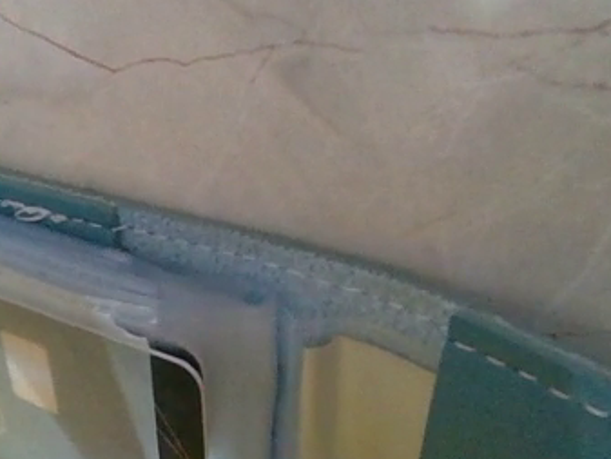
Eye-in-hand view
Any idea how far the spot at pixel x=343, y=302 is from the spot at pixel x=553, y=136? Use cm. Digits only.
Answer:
2.6
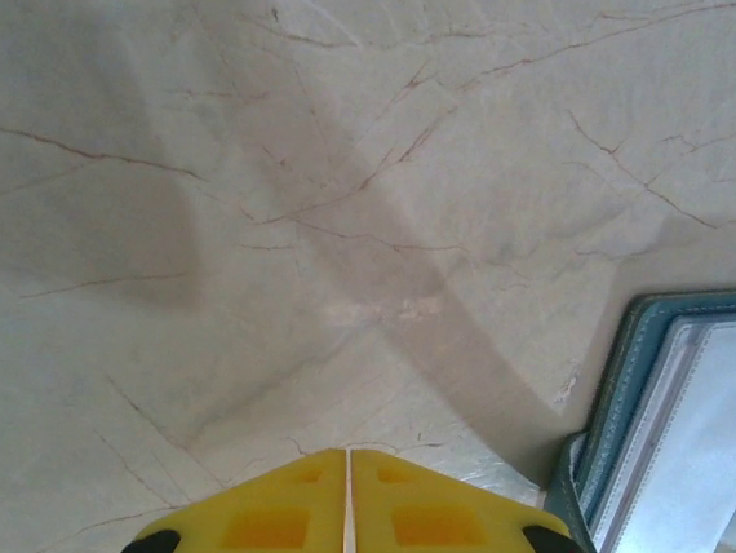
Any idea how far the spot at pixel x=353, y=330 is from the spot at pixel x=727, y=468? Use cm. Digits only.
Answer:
14.1
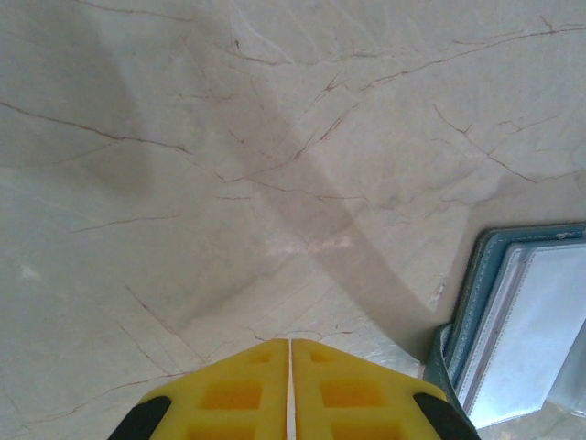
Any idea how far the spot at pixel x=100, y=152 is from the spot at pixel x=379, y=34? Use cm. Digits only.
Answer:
7.2
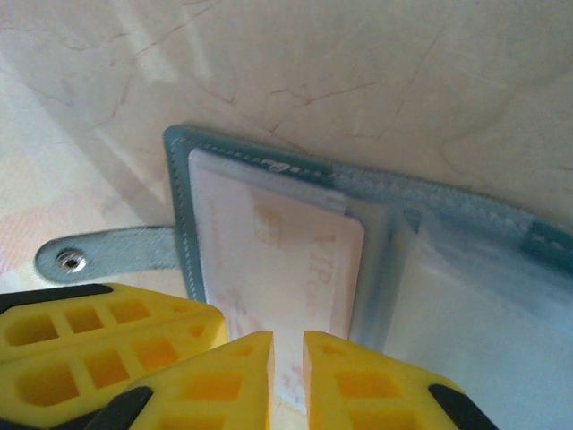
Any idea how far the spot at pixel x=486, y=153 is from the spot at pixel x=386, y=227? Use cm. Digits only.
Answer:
2.5
